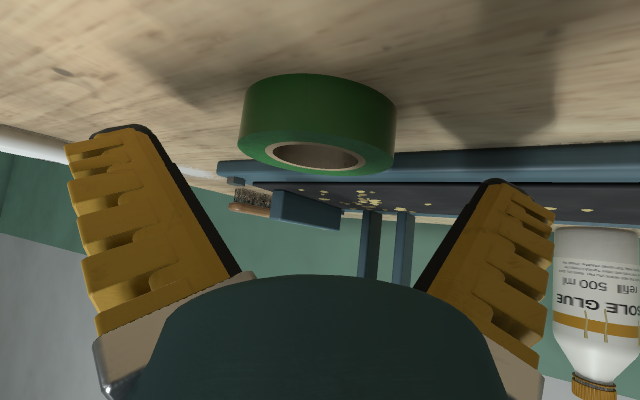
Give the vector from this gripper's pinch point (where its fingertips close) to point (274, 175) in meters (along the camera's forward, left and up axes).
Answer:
(0.093, 0.031, 0.011)

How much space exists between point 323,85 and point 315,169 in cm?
5.4

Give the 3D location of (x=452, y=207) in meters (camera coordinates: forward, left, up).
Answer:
(0.233, -0.099, -0.006)

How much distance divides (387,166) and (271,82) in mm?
55

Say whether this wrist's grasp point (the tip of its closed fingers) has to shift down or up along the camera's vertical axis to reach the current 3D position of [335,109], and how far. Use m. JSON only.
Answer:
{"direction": "up", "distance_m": 0.023}

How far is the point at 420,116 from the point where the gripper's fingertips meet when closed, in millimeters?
47

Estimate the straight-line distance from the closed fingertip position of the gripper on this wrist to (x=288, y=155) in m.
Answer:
0.030

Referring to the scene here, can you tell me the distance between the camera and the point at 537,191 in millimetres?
153

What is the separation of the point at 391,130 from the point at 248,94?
0.053 m

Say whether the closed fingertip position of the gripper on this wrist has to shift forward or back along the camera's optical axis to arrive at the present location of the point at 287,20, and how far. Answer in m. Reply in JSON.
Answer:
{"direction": "back", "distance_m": 0.042}

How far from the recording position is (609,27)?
0.067 metres

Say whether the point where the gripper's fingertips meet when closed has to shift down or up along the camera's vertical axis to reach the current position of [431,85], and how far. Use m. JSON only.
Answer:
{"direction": "up", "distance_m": 0.031}

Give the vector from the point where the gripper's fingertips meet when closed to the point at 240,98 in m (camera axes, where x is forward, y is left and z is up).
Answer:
(0.006, 0.032, 0.035)

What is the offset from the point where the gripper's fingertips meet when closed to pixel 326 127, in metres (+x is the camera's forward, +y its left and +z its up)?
(-0.021, -0.002, 0.017)

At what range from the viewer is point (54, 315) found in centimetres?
118.3

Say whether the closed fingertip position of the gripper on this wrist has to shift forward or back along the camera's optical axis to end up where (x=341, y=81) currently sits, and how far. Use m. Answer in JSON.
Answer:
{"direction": "back", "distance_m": 0.019}

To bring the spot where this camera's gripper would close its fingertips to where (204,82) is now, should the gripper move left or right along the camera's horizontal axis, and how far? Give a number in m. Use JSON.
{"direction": "left", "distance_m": 0.042}

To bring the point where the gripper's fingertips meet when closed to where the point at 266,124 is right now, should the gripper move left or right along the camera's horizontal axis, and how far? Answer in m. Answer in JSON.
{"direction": "left", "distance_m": 0.018}

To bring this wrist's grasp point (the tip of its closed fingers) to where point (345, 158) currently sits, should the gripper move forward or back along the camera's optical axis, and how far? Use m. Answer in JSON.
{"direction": "forward", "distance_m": 0.021}

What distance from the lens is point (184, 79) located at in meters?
0.113
